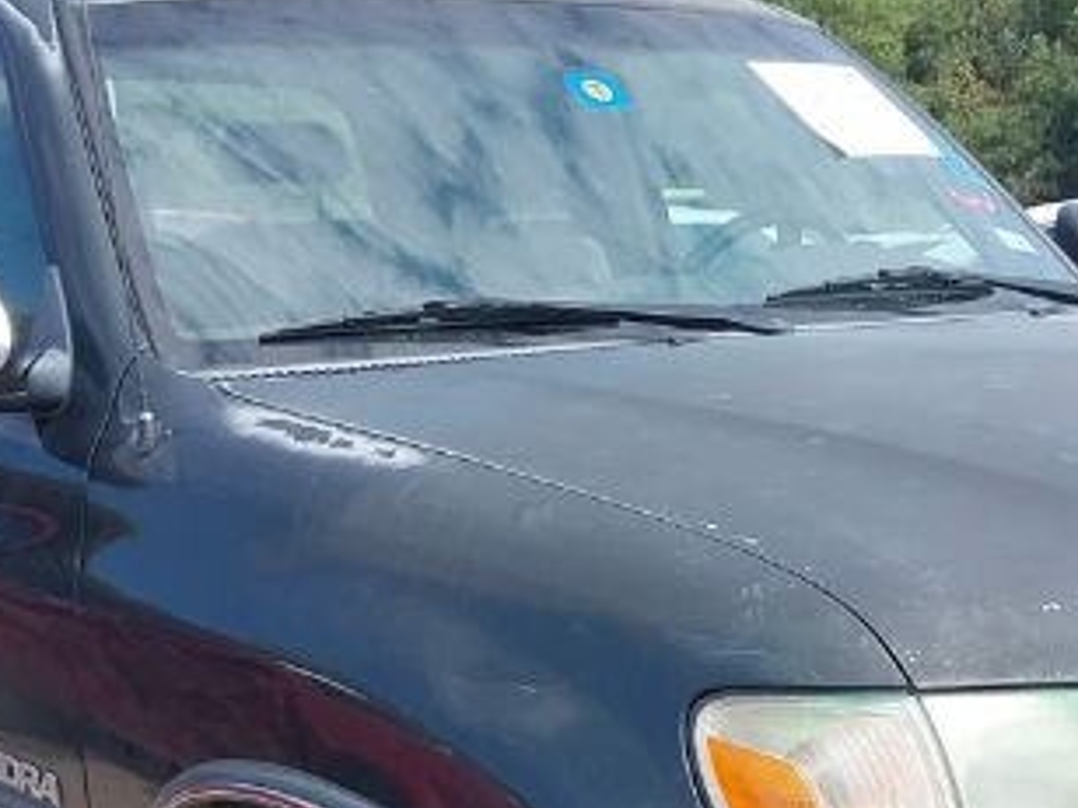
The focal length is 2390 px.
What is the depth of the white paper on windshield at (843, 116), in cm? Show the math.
Opposite edges: (751, 62), (937, 149)
True span: about 32.7 cm
Span in the image = sqrt((937 - 751)^2 + (149 - 62)^2) = 205 px
Depth = focal length * true span / span in the image = 2390 * 32.7 / 205 = 381.2 cm
